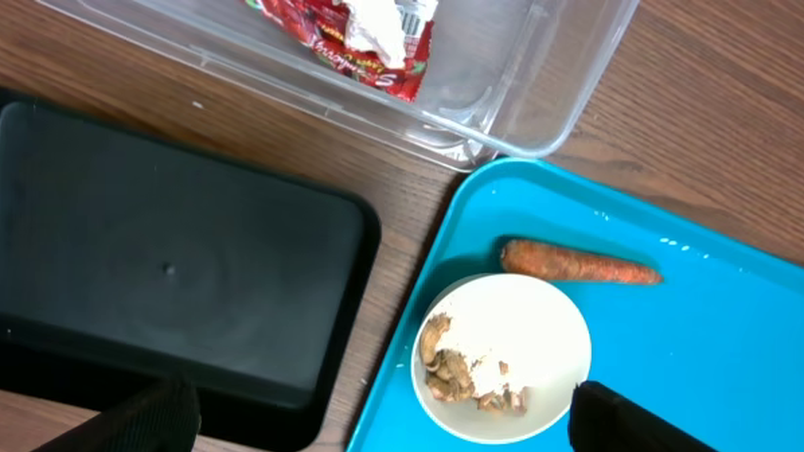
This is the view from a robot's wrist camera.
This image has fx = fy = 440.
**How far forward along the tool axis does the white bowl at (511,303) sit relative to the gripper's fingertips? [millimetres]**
187 millimetres.

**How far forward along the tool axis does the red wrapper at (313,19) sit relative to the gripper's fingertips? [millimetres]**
209 millimetres.

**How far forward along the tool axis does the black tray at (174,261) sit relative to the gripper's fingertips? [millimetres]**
201 millimetres.

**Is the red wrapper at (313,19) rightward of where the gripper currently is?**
No.

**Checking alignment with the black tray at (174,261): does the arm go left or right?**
Left.

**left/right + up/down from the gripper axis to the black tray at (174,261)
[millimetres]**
Left: 150 millimetres; down: 75 millimetres.

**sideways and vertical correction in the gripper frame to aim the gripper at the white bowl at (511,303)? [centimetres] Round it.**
Right: 9 centimetres; down: 10 centimetres.

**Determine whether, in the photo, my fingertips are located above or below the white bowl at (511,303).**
Below.

